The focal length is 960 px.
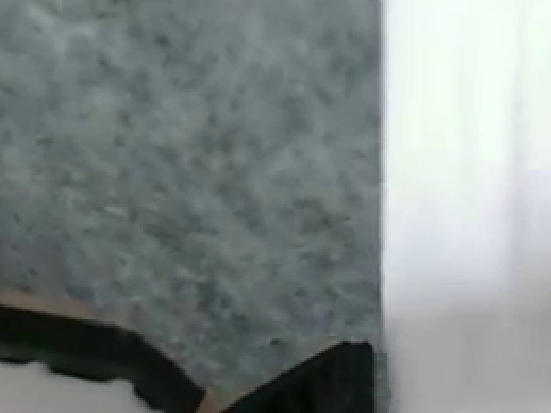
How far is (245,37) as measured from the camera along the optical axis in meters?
0.104

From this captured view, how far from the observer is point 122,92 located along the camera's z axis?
118mm

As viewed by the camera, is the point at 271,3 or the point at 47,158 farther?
the point at 47,158

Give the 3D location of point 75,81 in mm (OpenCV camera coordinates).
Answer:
(-23, -15, 120)

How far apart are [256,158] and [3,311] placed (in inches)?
2.60

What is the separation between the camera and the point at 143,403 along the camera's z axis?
160 millimetres

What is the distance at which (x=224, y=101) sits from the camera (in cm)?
11.2

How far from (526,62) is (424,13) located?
0.44 inches

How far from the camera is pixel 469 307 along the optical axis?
4.66 inches

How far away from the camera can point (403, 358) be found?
0.429 feet

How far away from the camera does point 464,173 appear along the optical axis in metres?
0.104

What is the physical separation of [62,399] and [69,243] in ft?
0.099

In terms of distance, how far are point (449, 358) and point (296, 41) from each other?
50mm

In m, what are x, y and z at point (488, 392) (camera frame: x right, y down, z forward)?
(0.029, 0.026, 0.128)

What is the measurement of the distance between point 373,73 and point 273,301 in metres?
0.044

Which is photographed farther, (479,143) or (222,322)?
(222,322)

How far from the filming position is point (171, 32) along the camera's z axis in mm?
108

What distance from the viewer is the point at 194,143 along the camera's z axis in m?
0.119

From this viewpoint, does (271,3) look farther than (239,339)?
No

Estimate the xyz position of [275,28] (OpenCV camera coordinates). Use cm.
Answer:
(0.0, -1.9, 10.2)

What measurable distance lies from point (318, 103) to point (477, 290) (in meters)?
0.031
